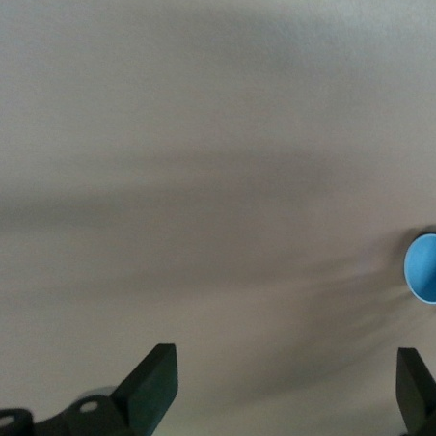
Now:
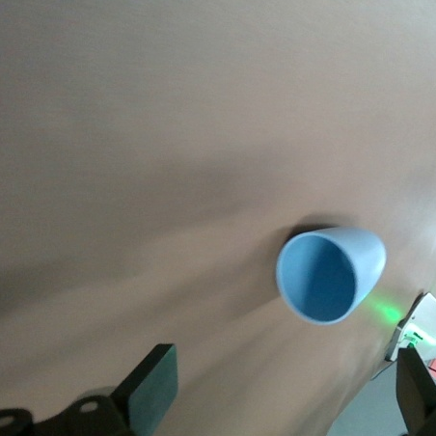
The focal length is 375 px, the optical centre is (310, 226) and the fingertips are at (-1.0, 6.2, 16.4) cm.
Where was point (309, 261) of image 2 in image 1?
[434, 260]
